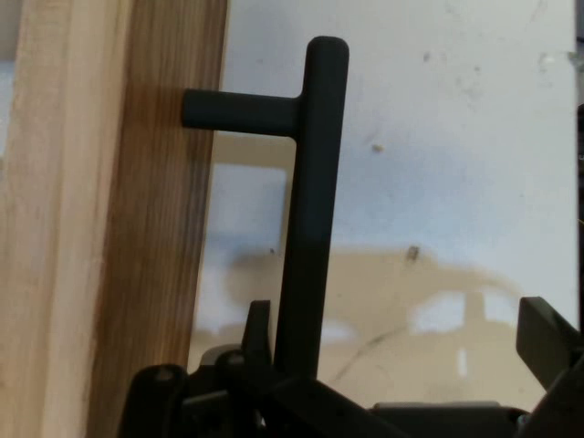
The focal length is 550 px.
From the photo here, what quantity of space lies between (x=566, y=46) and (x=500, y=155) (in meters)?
0.057

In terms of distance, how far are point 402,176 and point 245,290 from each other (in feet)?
0.291

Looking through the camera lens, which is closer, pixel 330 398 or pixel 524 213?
pixel 330 398

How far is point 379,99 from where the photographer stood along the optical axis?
0.254m

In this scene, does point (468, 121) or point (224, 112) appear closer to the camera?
point (224, 112)

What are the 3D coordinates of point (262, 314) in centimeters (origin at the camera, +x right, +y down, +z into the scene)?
(-0.9, 2.8, 16.3)

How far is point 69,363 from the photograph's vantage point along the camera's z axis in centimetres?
12.5

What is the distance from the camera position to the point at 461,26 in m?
0.253

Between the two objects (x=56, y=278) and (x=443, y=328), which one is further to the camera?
(x=443, y=328)

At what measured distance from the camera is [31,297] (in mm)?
125

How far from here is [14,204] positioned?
4.92 inches

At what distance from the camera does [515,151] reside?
0.810 ft

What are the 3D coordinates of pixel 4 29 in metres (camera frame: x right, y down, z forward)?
(-0.141, -0.092, 0.271)

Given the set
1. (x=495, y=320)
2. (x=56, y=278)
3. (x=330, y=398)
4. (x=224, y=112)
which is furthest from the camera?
(x=495, y=320)

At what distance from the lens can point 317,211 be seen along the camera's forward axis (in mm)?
173

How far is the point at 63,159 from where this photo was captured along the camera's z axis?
0.125 metres

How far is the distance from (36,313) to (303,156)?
8.8 centimetres

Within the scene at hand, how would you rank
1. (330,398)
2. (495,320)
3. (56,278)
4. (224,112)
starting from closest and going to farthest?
(330,398), (56,278), (224,112), (495,320)

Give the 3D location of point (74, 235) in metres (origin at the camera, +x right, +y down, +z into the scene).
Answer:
(-0.049, 0.004, 0.125)

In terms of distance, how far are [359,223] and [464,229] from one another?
0.046 metres

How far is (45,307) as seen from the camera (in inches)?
4.92

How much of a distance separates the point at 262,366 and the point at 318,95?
0.089 metres

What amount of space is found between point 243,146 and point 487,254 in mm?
120
